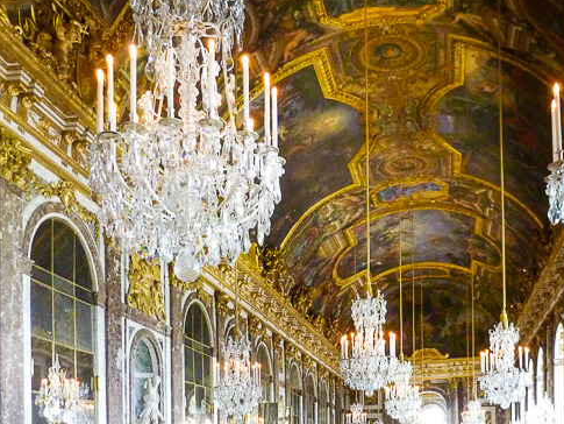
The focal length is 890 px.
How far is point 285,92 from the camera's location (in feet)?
60.3

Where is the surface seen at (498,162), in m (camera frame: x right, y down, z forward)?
(5.64, -1.29, 23.00)

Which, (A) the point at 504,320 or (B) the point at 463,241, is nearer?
(A) the point at 504,320

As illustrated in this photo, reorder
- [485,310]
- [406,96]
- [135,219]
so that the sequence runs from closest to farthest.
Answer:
[135,219] → [406,96] → [485,310]

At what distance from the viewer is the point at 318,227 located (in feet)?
89.3

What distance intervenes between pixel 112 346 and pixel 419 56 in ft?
29.1

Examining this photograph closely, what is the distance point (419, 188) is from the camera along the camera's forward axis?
2682cm

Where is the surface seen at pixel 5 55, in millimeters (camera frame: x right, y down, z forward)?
(-3191, -1802, 10566)

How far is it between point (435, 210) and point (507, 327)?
15.4m

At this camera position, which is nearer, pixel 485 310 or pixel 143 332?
pixel 143 332

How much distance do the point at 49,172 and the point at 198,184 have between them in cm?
628

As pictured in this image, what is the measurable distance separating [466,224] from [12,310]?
2225 centimetres

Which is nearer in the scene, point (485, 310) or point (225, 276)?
point (225, 276)

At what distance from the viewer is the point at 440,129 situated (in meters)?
22.1

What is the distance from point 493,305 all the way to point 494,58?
24.8m

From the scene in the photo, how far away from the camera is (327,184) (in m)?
24.0

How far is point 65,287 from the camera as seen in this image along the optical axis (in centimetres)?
1234

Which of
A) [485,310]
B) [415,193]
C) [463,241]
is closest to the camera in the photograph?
[415,193]

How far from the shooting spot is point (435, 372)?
45066 millimetres

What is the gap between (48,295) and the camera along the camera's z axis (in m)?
11.8

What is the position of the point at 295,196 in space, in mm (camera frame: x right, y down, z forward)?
(377, -417, 23822)

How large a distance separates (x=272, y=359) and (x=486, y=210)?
26.8 ft

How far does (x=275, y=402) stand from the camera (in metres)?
26.2
